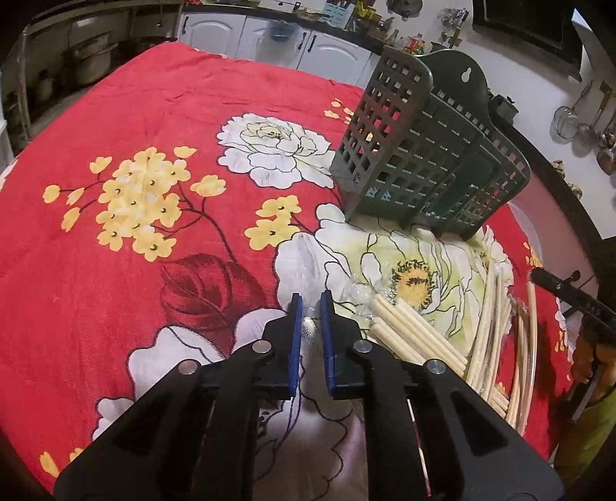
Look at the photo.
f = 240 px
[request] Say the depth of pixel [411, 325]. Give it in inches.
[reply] 5.2 in.
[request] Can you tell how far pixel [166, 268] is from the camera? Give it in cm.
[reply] 10.5 cm.
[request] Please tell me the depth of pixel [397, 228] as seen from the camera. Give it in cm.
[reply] 18.5 cm.
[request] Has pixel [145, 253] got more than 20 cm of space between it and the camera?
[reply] No.
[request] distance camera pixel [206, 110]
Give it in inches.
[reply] 7.6 in.
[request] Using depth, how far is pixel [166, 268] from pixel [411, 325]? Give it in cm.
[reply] 14.4 cm.
